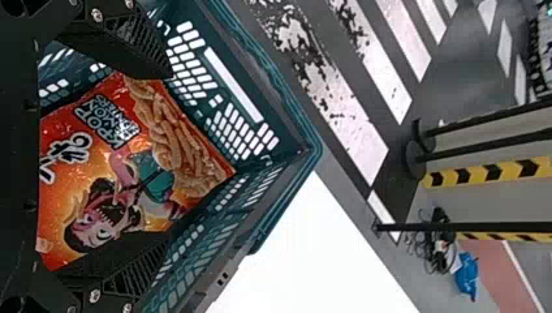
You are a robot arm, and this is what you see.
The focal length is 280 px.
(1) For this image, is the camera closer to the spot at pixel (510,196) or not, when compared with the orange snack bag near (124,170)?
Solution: No.
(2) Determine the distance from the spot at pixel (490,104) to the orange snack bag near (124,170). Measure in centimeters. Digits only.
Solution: 522.8
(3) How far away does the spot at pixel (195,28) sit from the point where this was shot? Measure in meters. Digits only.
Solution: 0.259
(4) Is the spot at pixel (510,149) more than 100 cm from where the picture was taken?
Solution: Yes.
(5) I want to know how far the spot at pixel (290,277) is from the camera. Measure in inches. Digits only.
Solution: 16.3
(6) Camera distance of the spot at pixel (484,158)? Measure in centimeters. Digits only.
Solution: 206.5
